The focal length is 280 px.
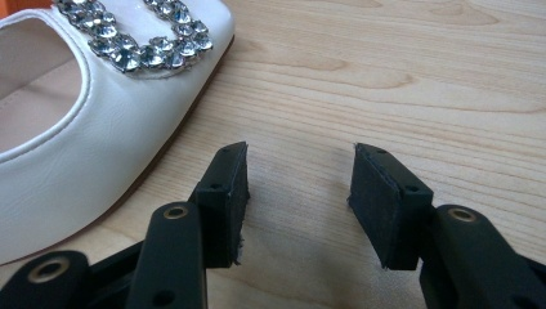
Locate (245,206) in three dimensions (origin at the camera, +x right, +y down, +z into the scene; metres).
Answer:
(-0.010, 0.020, 0.106)

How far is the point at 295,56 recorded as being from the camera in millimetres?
150

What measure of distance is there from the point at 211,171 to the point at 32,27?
0.095m

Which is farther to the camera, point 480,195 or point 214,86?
point 214,86

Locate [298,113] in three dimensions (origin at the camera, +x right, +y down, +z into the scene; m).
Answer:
(0.012, -0.019, 0.131)

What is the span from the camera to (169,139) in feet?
0.408

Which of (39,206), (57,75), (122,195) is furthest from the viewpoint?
(57,75)

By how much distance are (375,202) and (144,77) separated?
0.084 m

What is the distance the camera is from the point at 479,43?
0.153 meters

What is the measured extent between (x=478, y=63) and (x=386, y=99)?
58 mm

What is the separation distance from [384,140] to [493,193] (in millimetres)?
46

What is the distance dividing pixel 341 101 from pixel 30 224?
12.6 centimetres

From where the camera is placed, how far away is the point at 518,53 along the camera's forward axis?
0.488ft

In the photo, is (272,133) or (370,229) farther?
(272,133)

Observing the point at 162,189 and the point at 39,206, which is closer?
the point at 39,206

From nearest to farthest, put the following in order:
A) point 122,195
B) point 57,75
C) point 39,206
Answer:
point 39,206, point 122,195, point 57,75

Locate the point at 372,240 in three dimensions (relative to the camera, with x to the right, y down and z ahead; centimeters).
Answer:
(2.9, 2.5, 8.0)

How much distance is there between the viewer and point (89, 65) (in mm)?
86

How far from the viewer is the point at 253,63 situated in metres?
0.147

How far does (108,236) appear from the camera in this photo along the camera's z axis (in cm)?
10.3

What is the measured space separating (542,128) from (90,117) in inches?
7.11

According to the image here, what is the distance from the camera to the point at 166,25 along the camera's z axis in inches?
4.21

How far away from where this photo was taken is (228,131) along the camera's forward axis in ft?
0.415
